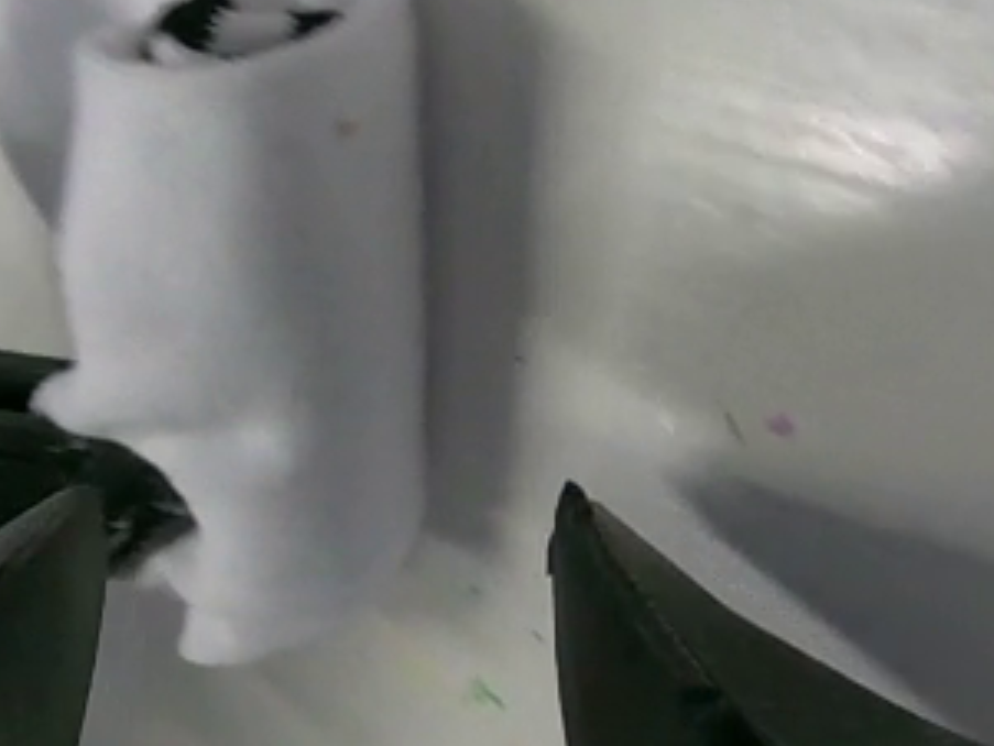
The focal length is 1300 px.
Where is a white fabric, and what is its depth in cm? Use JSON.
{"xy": [229, 203], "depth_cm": 14.7}
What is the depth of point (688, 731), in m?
0.09
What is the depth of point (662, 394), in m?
0.15
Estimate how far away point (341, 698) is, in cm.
24.0
